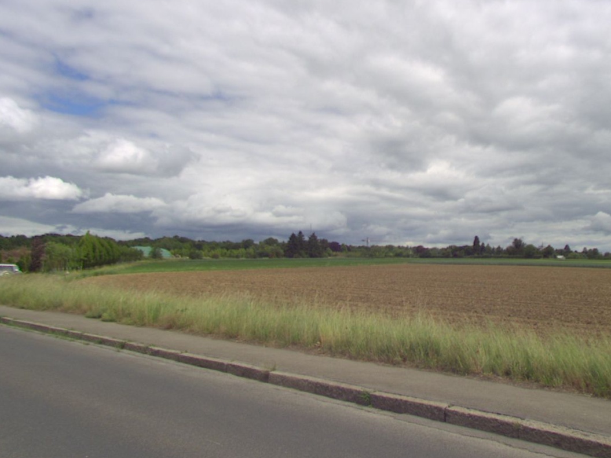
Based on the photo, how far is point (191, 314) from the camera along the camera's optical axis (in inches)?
520

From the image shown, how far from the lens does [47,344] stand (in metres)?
11.5

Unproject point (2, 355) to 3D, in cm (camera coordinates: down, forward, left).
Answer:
(205, 1030, 497)

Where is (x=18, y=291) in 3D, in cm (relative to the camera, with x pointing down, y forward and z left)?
(216, 2168, 989)

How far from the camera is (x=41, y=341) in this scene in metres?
12.1

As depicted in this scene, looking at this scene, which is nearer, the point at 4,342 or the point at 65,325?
the point at 4,342

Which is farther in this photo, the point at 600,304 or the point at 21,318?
the point at 600,304

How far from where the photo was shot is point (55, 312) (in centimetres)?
1790

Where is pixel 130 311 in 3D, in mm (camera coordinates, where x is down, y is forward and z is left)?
(2004, 15058, 4296)

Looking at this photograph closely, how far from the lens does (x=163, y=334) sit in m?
12.3

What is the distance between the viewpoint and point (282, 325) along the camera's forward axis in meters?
11.1

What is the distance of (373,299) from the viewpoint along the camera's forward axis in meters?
36.4

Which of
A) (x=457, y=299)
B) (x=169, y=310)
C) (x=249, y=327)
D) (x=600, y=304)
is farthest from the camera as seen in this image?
(x=457, y=299)

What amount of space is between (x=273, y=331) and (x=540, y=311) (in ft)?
72.4

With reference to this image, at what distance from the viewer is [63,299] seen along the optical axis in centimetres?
1860

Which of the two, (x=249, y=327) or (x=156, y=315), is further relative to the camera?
(x=156, y=315)

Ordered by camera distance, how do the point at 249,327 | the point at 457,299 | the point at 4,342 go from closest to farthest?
the point at 249,327, the point at 4,342, the point at 457,299

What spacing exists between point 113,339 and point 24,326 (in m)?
4.27

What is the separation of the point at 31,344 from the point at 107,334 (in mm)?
1298

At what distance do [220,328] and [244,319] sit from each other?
0.48m

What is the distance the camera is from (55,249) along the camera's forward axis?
7028 centimetres

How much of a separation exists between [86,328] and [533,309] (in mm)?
23398

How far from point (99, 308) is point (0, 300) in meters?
7.45
